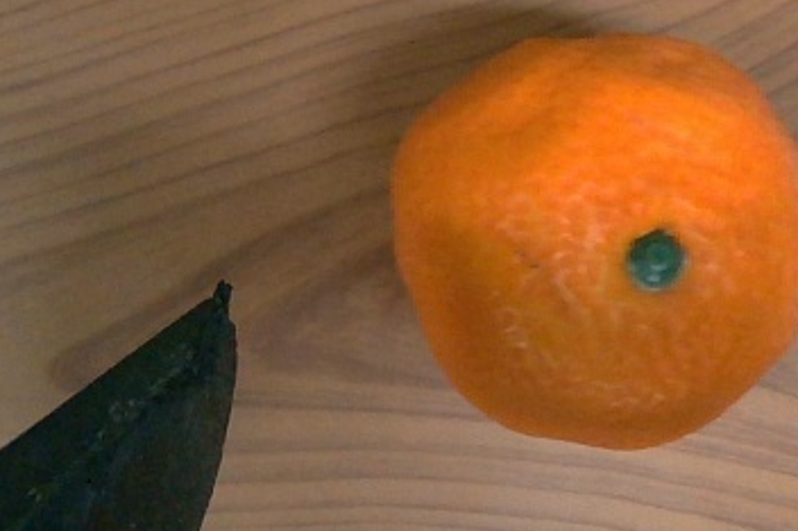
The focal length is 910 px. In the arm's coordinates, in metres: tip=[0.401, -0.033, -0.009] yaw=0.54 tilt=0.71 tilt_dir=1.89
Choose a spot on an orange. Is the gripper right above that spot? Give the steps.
Orange: at (601, 239)
Spot straight below the gripper: (554, 334)
Error right in the image: about 0.006 m
Error up in the image: about 0.014 m
Image right, in the arm's axes = (cos(yaw), sin(yaw)) = (cos(0.54), sin(0.54)) = (0.858, 0.514)
Image up, in the arm's axes = (-sin(yaw), cos(yaw)) = (-0.514, 0.858)
Move = error right * image right + error up * image up = 0.006 * (0.858, 0.514) + 0.014 * (-0.514, 0.858) = (-0.002, 0.015) m
Goal = tip + move = (0.401, -0.033) + (-0.002, 0.015) = (0.399, -0.018) m
Distance to move = sqrt((-0.002)^2 + 0.015^2) = 0.015 m
Lined up (within 0.02 m)? 0.015 < 0.02, so yes
